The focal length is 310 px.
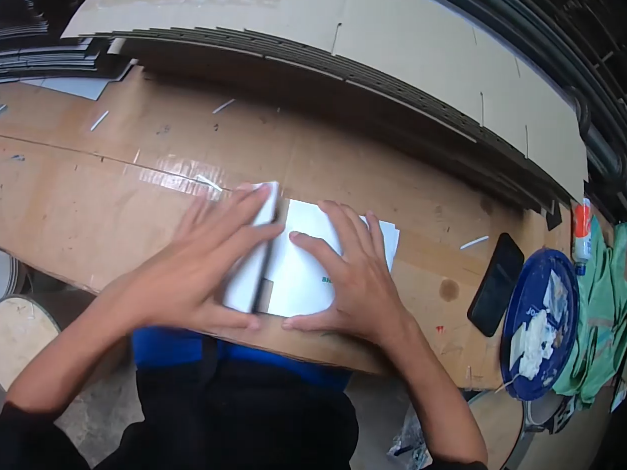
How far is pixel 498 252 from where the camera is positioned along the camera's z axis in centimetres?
46.9

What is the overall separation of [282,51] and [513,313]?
0.531m

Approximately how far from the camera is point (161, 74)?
37.1 cm

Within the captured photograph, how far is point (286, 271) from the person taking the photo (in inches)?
14.42

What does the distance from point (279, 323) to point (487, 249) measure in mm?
364

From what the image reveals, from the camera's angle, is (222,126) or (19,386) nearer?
(19,386)

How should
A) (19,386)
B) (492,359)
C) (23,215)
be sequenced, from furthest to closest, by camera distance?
(492,359) → (23,215) → (19,386)

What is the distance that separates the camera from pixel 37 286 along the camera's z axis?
76.2cm

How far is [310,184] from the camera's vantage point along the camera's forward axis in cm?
40.1

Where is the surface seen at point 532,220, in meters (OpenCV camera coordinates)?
(0.464, -0.032, 0.518)

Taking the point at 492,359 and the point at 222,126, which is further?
the point at 492,359

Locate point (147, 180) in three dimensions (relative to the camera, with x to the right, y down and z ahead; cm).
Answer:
(-20.7, -7.2, 34.5)

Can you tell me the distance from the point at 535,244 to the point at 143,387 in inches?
31.19

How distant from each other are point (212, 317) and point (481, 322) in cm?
41.5

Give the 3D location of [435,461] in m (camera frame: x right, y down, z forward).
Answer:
(0.183, 0.291, 0.302)

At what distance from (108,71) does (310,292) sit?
1.495ft

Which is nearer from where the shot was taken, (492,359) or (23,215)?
(23,215)

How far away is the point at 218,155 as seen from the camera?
37.3 cm

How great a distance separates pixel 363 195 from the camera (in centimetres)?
41.8

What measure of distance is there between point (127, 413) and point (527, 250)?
1470mm

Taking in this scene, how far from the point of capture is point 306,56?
22.0cm

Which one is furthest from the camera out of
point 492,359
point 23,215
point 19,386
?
point 492,359

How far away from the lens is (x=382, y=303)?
331 millimetres
